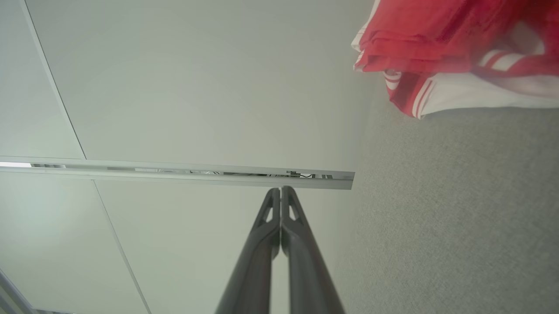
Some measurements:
When the spot at pixel <124, 59> and the spot at pixel <511, 45> are compared by camera distance, the farther is the spot at pixel <124, 59>.
Of the spot at pixel <405, 135> and the spot at pixel <423, 160>, the camera is farther from the spot at pixel <405, 135>.
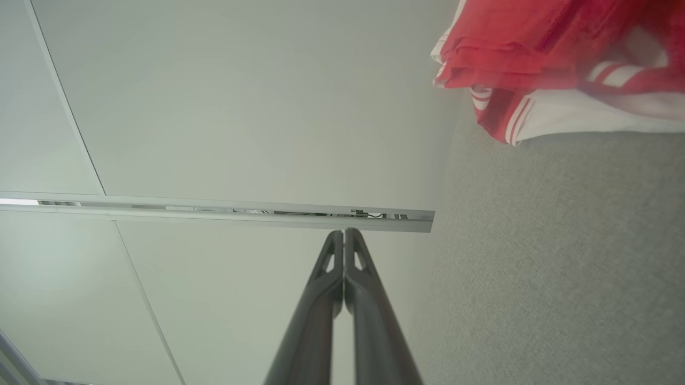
When the spot at pixel <606, 247> and the spot at pixel <473, 235> are compared by camera distance, the farther is the spot at pixel <473, 235>.
Of the spot at pixel <531, 19> and the spot at pixel <82, 75>, the camera is farther from the spot at pixel <82, 75>.
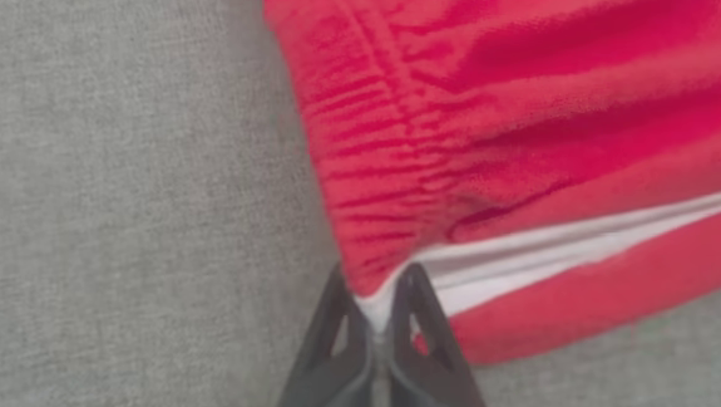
Of the spot at pixel <128, 50> and the spot at pixel <705, 119>, the camera is farther from the spot at pixel <128, 50>.
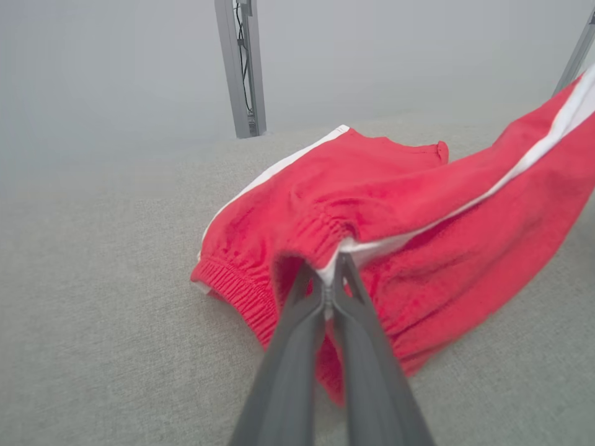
Of the spot at pixel <167, 344> and the spot at pixel <146, 111>, the camera is farther from the spot at pixel <146, 111>.
